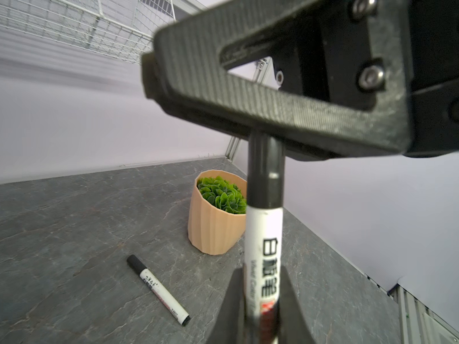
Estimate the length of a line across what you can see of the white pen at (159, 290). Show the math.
Real size ≈ 13.6 cm
Opposite edges: (129, 256), (187, 322)
Apparent size = √((187 − 129)² + (322 − 256)²) = 88 px
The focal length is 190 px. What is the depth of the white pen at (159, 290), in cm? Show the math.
Depth = focal length × real size ÷ apparent size = 190 × 13.6 ÷ 88 = 29.4 cm
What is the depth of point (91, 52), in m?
0.376
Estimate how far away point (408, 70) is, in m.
0.063
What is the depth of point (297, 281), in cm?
43.4
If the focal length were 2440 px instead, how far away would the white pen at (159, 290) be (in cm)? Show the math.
Depth = focal length × real size ÷ apparent size = 2440 × 13.6 ÷ 88 = 377.1 cm
